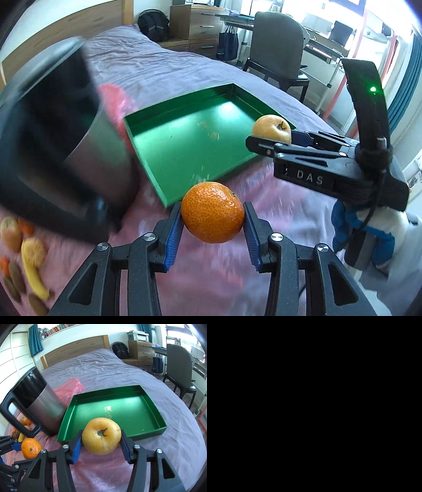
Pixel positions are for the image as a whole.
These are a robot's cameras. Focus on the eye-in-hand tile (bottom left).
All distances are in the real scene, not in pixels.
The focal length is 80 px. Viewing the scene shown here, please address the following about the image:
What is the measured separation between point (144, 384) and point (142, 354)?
1.370 m

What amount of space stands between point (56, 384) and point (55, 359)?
124.0cm

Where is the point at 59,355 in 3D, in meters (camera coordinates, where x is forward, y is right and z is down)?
(1.213, -0.886, -1.153)

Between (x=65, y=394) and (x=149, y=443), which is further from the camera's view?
(x=65, y=394)

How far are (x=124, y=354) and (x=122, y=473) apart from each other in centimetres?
172.6

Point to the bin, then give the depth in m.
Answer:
[116,408], 0.274 m

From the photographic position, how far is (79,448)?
0.082 m

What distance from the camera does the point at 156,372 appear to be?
112.6 centimetres

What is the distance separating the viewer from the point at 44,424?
0.675ft

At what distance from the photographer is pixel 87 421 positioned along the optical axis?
0.253 metres

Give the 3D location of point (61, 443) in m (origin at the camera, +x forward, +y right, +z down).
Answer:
(0.188, -0.112, 0.090)

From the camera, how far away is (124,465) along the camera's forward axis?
0.442ft

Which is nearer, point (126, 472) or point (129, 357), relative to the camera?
point (126, 472)

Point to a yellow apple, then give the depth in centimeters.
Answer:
[101,435], 8.5 centimeters

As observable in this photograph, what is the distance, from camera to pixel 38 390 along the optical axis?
15.8 cm

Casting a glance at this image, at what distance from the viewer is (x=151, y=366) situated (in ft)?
4.156

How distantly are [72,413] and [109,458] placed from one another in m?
0.213

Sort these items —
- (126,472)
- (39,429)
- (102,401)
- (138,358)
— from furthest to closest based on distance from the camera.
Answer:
(138,358)
(102,401)
(39,429)
(126,472)

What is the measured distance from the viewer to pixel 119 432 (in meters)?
0.089
